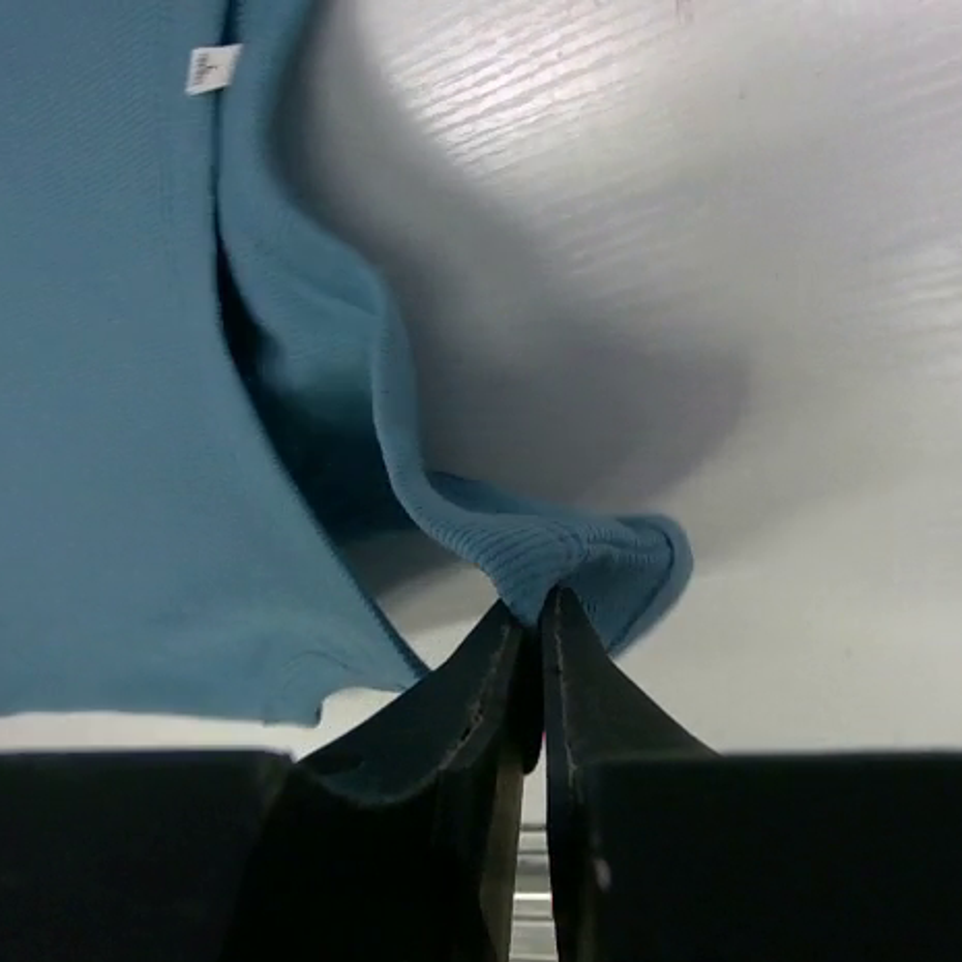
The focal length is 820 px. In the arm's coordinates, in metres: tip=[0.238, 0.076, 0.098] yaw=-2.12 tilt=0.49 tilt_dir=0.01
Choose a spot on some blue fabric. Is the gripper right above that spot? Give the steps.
Blue fabric: pixel (114, 543)
Where the gripper would land: (624, 435)
Gap right in the image ≈ -0.177 m
Gap up in the image ≈ -0.054 m
Image right, in the arm's axes = (cos(yaw), sin(yaw)) = (cos(-2.12), sin(-2.12)) = (-0.522, -0.853)
Image up, in the arm's axes = (-sin(yaw), cos(yaw)) = (0.853, -0.522)
Move = gap right * image right + gap up * image up = -0.177 * (-0.522, -0.853) + (-0.054) * (0.853, -0.522) = (0.046, 0.179) m
Goal = tip + move = (0.238, 0.076) + (0.046, 0.179) = (0.284, 0.255) m
Distance to move = sqrt(0.046^2 + 0.179^2) = 0.185 m
Lined up (within 0.02 m)? 0.185 >= 0.02, so no
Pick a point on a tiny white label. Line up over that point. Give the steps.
Tiny white label: pixel (212, 63)
Where the gripper would land: (624, 435)
Gap right in the image ≈ -0.098 m
Gap up in the image ≈ 0.090 m
Image right, in the arm's axes = (cos(yaw), sin(yaw)) = (cos(-2.12), sin(-2.12)) = (-0.522, -0.853)
Image up, in the arm's axes = (-sin(yaw), cos(yaw)) = (0.853, -0.522)
Move = gap right * image right + gap up * image up = -0.098 * (-0.522, -0.853) + 0.090 * (0.853, -0.522) = (0.128, 0.037) m
Goal = tip + move = (0.238, 0.076) + (0.128, 0.037) = (0.366, 0.113) m
Distance to move = sqrt(0.128^2 + 0.037^2) = 0.133 m
Lined up before the move (within 0.02 m)? 0.133 >= 0.02, so no
